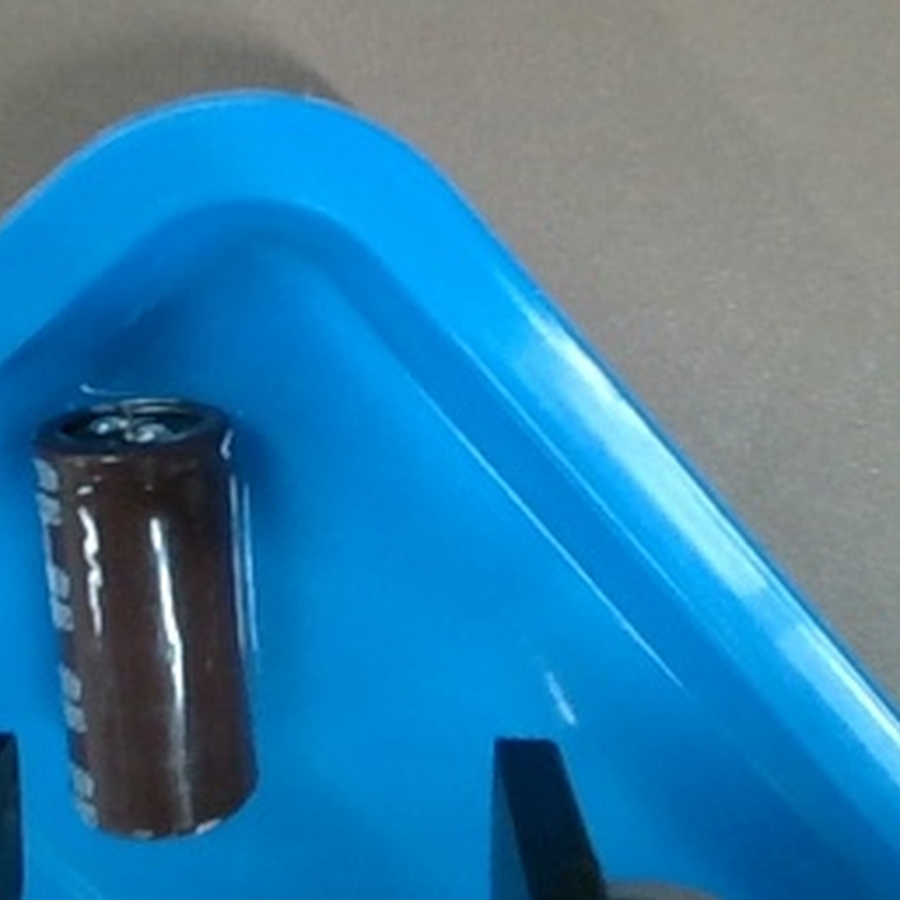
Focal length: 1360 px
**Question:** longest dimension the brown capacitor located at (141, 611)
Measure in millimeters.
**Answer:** Measured along its longest side, the brown capacitor located at (141, 611) is about 67 mm.

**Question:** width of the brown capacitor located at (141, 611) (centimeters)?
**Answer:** A gripper closing on the brown capacitor located at (141, 611) needs an opening of about 2.8 cm.

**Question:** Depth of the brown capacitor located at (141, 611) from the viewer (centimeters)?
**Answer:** The estimated depth of the brown capacitor located at (141, 611) from the camera is 19.8 cm.

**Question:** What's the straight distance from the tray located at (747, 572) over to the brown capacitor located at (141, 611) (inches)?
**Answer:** The direct distance between the tray located at (747, 572) and the brown capacitor located at (141, 611) works out to 3.4 in.

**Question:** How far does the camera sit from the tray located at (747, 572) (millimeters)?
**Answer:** The z-distance from the camera to the tray located at (747, 572) is 194 mm.

